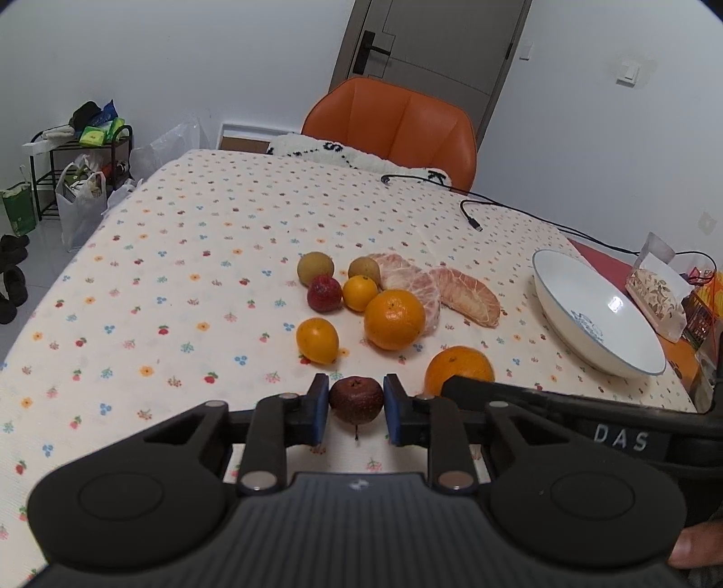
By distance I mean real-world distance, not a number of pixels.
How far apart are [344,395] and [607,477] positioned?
0.346ft

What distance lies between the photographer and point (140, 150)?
1174 mm

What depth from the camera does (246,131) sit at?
4.762 feet

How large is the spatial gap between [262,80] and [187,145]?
0.48 m

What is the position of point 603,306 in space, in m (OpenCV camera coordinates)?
(0.316, 0.005, 0.352)

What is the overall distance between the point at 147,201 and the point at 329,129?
0.65 metres

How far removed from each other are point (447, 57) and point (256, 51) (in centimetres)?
93.8

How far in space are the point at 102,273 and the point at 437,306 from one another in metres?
0.25

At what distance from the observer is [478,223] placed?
0.48 metres

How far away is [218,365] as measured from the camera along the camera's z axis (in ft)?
0.57

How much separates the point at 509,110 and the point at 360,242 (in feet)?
5.33

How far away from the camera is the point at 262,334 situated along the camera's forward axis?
0.657ft

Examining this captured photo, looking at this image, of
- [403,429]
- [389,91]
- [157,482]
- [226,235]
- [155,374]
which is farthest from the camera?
[389,91]

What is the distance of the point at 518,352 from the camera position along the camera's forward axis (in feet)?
0.84

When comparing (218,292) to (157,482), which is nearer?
(157,482)

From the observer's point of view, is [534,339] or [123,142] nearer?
[534,339]

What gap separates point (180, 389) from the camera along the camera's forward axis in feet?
0.50

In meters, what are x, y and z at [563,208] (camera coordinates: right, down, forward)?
(0.799, -0.370, 1.108)

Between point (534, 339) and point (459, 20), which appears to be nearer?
point (534, 339)

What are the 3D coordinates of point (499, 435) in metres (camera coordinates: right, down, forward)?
(0.037, 0.035, 0.079)

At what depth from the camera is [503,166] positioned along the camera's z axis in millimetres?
1474

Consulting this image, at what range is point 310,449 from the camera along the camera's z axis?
152mm

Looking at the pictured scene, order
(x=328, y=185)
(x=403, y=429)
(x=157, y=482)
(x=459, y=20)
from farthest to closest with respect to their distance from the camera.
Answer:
1. (x=459, y=20)
2. (x=328, y=185)
3. (x=403, y=429)
4. (x=157, y=482)
